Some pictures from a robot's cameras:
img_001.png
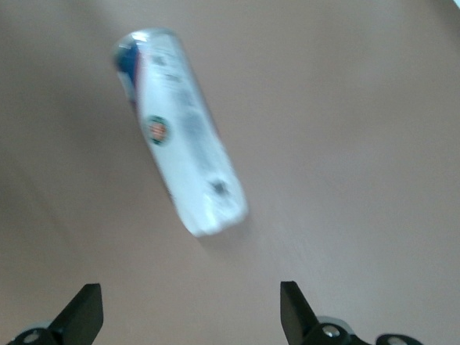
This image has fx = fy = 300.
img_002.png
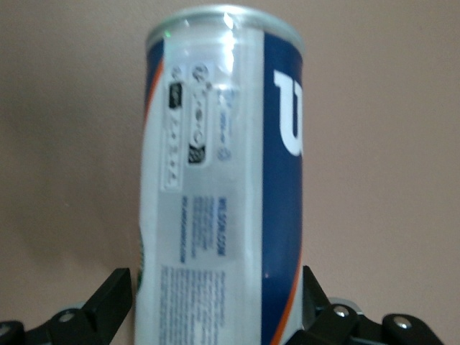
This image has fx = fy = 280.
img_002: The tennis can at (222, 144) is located 98 mm from the end effector's fingertips.
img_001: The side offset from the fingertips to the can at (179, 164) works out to 23 mm to the left.
